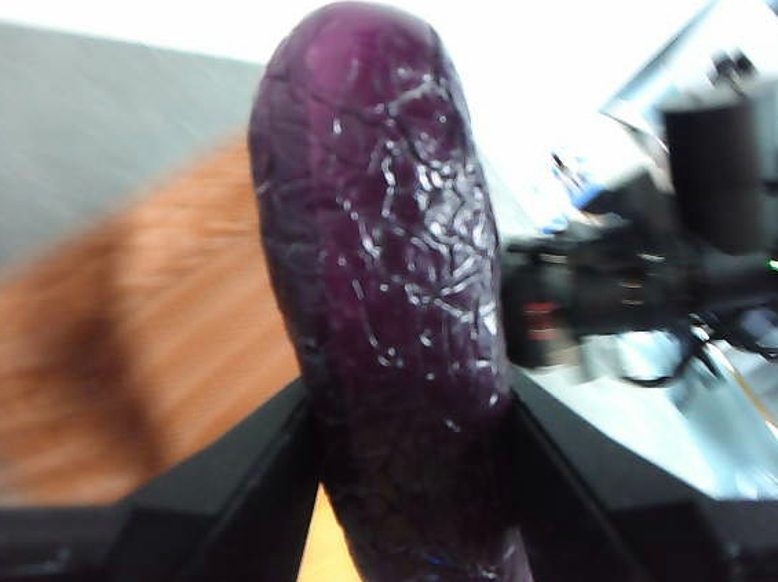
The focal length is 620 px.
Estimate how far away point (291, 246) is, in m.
0.093
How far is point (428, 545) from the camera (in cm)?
10.7
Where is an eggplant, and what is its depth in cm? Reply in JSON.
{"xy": [379, 231], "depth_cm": 9.1}
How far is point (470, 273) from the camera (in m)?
0.096
